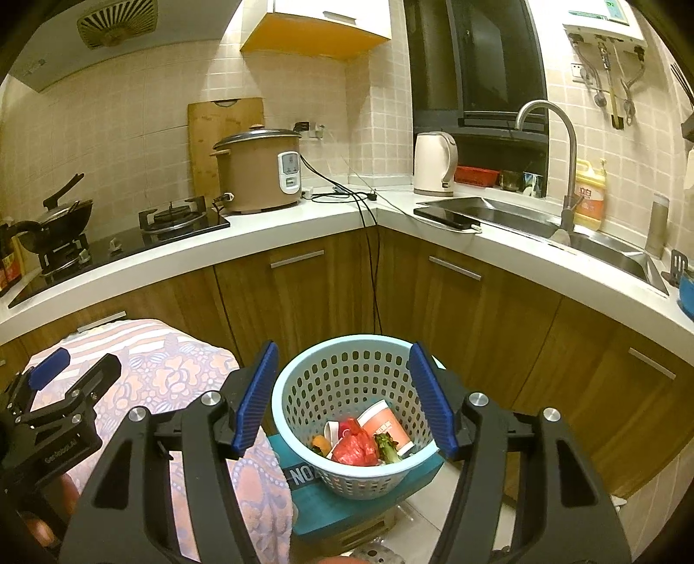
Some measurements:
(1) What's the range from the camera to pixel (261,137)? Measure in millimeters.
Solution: approximately 604 millimeters
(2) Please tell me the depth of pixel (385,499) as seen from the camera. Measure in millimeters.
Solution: approximately 411 millimeters
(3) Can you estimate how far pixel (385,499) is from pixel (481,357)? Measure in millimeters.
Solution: approximately 387 millimeters
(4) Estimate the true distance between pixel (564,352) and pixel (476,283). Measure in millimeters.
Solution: approximately 244 millimeters
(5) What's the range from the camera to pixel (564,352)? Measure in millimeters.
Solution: approximately 370 millimeters
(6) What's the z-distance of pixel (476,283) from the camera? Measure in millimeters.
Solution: approximately 521 millimeters
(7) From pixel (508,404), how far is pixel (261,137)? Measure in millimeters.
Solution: approximately 914 millimeters
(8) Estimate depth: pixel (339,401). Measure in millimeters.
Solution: approximately 506 millimeters
